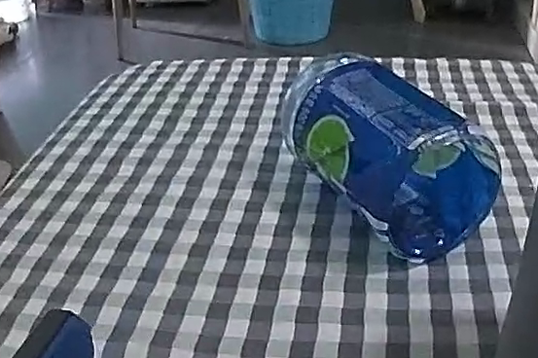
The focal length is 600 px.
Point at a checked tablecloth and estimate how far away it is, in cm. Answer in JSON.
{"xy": [243, 265], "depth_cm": 27.4}
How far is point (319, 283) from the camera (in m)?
0.262
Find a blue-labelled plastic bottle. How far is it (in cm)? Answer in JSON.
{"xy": [391, 156], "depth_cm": 25.2}
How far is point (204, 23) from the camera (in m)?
2.361
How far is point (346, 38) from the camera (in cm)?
217.0
